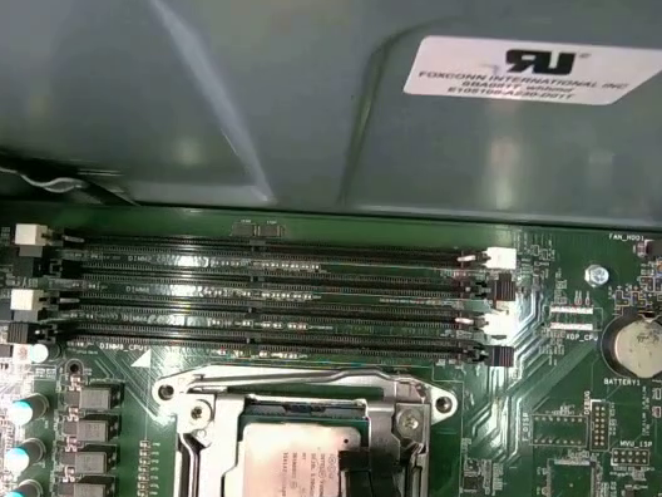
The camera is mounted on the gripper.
Input: Measure how far the cpu located at 295,470 and the spot at pixel 439,203 are from each other.
Output: approx. 4 in
Input: For the spot at pixel 73,490 and the spot at pixel 409,113, how much farther from the camera is the first?
Output: approx. 3 in
Input: How far is the spot at pixel 409,113 from the spot at pixel 73,490?
Output: approx. 6 in
Input: what is distance of the cpu located at 295,470 to the camera
Output: approx. 6 in
Input: I'm trying to figure out if the spot at pixel 118,38 or the spot at pixel 267,437 is closer to the camera. Which?
Output: the spot at pixel 118,38
Input: Please compute the straight-line distance between the spot at pixel 267,437 and the spot at pixel 172,303.
Output: approx. 2 in
